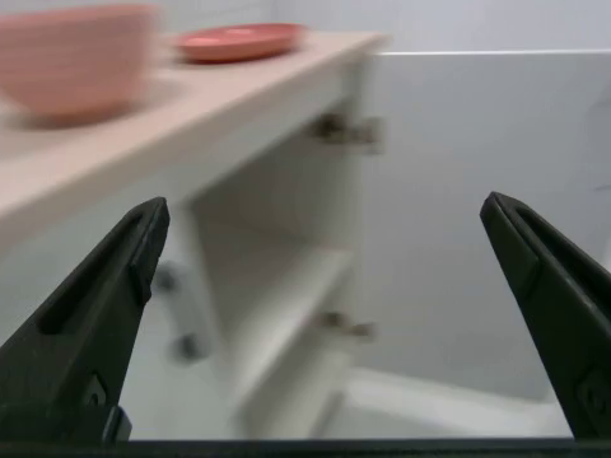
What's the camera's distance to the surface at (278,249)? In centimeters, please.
Depth: 81.7 cm.

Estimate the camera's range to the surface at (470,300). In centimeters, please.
Approximately 73.7 cm.

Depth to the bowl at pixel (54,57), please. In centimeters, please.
Somewhere near 28.4 cm.

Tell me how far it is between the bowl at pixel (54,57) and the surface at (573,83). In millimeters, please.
Approximately 575 mm.

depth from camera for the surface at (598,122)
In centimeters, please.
Its depth is about 55.0 cm.

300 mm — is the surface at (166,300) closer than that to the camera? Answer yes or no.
no

